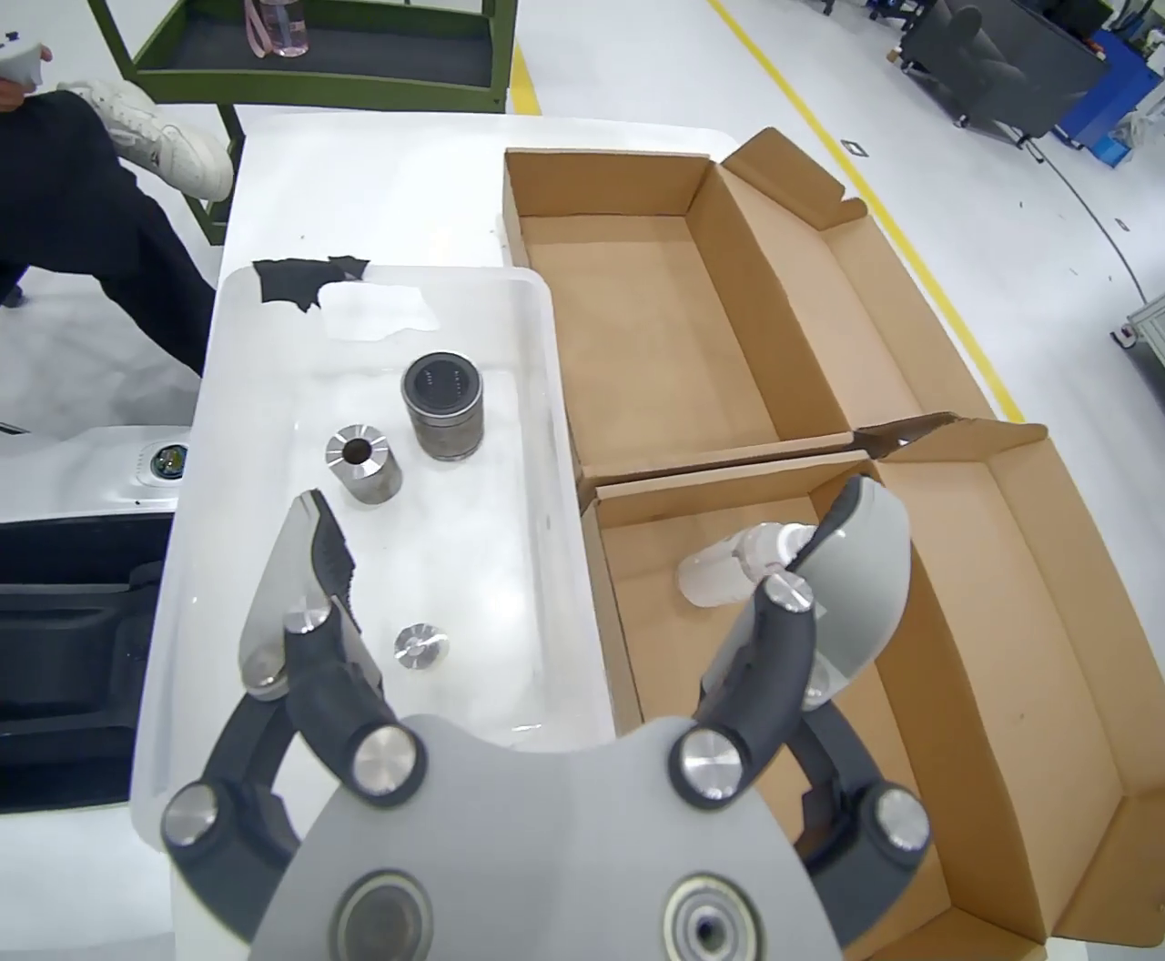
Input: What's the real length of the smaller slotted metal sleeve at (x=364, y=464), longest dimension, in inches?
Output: Best guess, 2.2 inches.
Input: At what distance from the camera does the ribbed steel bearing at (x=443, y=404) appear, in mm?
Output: 274 millimeters or so.
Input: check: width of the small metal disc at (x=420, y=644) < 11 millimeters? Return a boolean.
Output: false
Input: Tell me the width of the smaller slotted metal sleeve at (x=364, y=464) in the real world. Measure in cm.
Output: About 3.7 centimeters across.
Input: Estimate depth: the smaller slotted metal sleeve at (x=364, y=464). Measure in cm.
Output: The smaller slotted metal sleeve at (x=364, y=464) sits about 26.9 centimeters away.
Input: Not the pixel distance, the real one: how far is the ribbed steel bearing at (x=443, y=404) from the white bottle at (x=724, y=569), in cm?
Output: Estimated: 19.9 centimeters.
